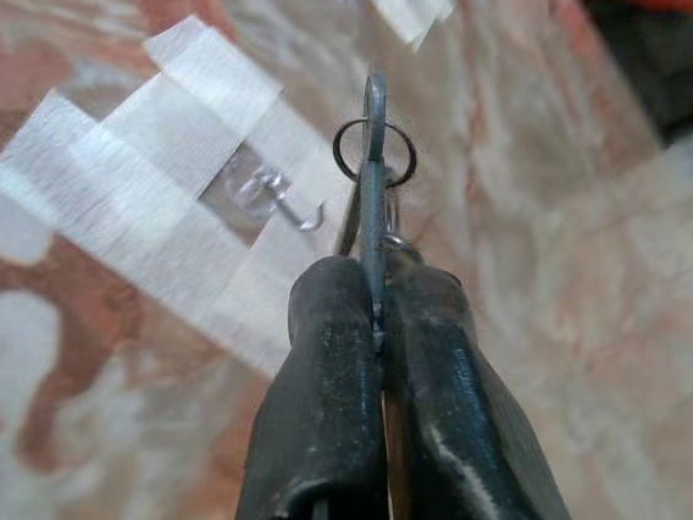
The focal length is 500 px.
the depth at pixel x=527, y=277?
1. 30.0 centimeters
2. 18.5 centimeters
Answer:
1
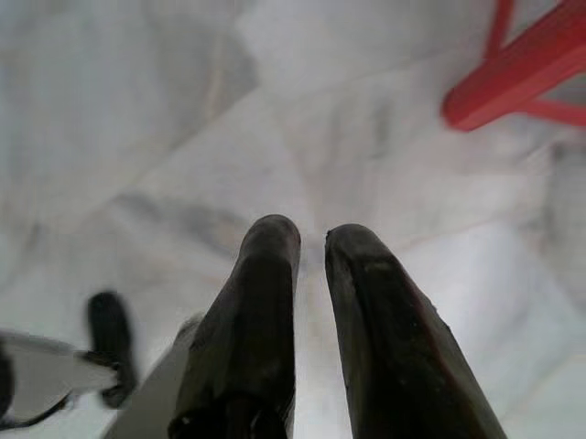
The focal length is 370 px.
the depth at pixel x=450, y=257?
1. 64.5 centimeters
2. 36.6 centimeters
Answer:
1
